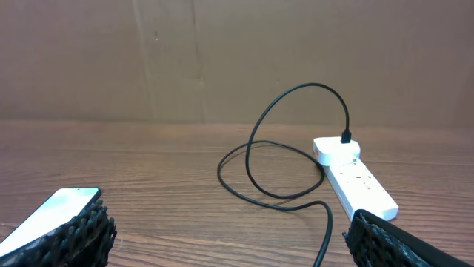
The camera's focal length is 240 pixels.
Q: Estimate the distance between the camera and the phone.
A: Approximately 0.375m
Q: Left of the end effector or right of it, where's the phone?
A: Left
